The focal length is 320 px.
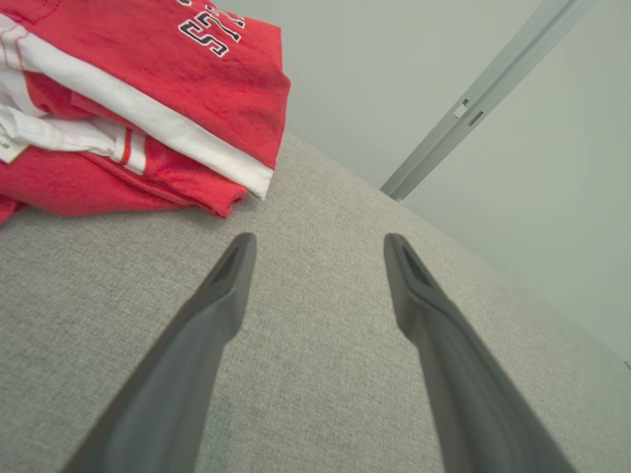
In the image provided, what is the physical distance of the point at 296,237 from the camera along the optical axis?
0.27 meters

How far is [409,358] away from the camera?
0.25 metres

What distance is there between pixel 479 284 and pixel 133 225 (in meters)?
0.39

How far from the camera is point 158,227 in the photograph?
0.20m

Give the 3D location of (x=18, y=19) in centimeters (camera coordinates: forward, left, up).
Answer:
(13.0, 13.2, 9.7)

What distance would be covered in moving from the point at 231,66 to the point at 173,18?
0.04 meters

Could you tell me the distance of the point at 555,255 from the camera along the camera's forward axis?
2.672 ft

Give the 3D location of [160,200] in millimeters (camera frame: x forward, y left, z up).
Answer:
(199, 97, 23)

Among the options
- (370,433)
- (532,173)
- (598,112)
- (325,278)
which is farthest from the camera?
(532,173)

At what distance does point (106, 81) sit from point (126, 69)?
12mm

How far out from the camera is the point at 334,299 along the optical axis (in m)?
0.24

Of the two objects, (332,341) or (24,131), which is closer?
(24,131)

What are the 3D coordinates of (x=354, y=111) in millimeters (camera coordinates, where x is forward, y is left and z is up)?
(671, -84, 265)

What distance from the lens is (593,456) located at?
29.7 cm

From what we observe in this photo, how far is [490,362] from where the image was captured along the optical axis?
2.60 inches

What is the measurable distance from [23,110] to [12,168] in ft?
0.10

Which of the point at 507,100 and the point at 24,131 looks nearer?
the point at 24,131

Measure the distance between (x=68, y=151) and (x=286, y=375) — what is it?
16.6 centimetres

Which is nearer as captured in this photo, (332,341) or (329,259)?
(332,341)

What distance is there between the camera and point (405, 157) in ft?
2.35

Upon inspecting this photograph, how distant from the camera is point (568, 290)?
0.87 meters

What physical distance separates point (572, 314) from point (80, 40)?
46.91 inches

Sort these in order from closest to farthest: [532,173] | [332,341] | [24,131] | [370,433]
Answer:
[24,131] < [370,433] < [332,341] < [532,173]
